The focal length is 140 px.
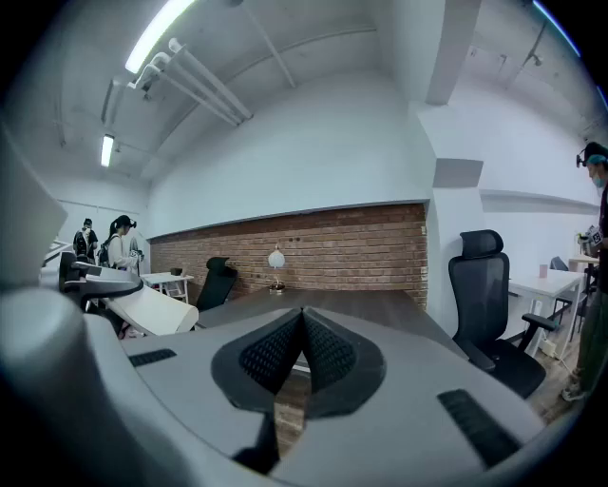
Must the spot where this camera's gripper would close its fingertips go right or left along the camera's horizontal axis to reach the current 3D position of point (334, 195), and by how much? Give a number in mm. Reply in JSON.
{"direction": "right", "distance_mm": 228}

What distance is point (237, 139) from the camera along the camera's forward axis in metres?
1.441

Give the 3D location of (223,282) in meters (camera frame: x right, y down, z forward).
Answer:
(-0.830, 0.422, 1.327)

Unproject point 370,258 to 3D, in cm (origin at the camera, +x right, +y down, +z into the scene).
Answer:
(49.9, 12.6, 103.7)

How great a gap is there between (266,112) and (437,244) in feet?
6.783

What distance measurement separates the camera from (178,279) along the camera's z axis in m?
1.474

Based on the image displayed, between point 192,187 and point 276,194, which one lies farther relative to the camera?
point 192,187

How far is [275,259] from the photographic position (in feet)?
3.586

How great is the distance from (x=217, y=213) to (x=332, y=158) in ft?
4.400

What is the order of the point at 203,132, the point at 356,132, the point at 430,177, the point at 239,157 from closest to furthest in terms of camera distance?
the point at 430,177, the point at 356,132, the point at 239,157, the point at 203,132

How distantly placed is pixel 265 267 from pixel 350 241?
0.834 m

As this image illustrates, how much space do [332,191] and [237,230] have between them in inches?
43.46

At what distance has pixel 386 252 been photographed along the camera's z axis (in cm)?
99.6

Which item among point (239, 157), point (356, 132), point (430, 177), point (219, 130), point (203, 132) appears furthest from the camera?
point (203, 132)

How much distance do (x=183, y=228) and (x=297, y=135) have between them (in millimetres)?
2027

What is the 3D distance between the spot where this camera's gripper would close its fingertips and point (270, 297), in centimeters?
101.3

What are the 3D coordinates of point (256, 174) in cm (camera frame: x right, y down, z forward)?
(-47.6, -65.7, 128.8)

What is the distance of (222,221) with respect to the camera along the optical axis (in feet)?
4.703

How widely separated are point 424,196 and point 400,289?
695 millimetres

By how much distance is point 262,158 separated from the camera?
127.0cm

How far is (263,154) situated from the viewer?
1.270 m

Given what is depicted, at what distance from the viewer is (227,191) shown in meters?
1.430

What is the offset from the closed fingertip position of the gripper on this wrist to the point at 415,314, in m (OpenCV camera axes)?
(0.550, 0.303, 0.449)

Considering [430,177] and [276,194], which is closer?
[430,177]

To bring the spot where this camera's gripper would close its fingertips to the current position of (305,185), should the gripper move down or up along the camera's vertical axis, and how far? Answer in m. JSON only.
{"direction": "up", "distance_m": 0.497}

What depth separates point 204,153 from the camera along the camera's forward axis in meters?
1.699

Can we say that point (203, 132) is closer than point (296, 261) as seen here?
No
